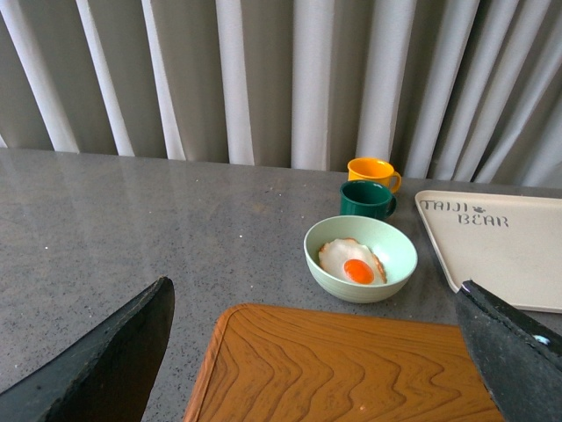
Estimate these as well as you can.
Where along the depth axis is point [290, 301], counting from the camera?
Estimated at 402 mm.
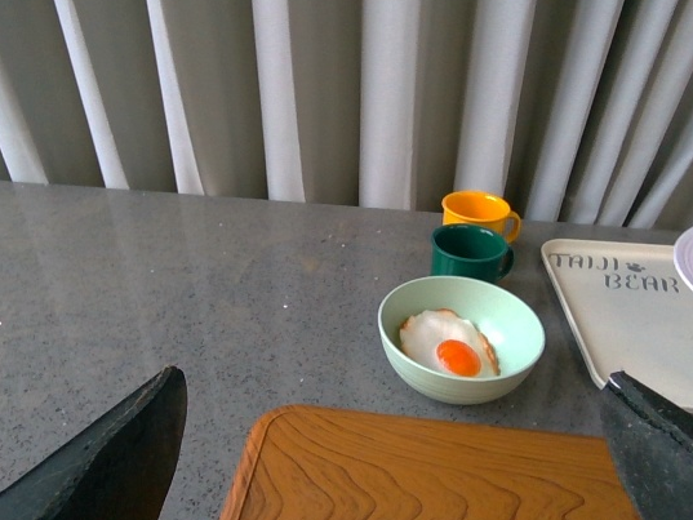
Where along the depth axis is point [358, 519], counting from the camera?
Estimated at 303 mm.
